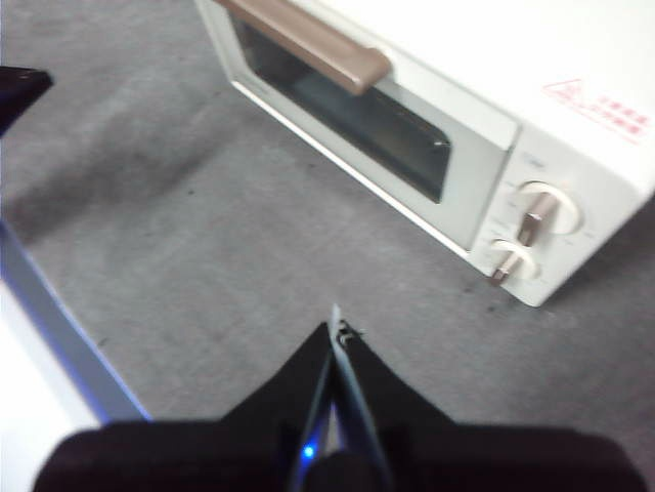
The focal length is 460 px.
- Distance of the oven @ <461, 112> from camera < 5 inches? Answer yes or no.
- No
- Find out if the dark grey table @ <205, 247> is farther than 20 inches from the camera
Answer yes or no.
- No
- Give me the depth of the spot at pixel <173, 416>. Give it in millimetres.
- Depth: 372 millimetres.
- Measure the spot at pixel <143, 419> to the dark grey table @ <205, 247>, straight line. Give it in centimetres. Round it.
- roughly 15 centimetres
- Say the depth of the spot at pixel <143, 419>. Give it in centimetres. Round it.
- About 37 centimetres.
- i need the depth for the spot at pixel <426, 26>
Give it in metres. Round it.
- It's 0.24 metres away.
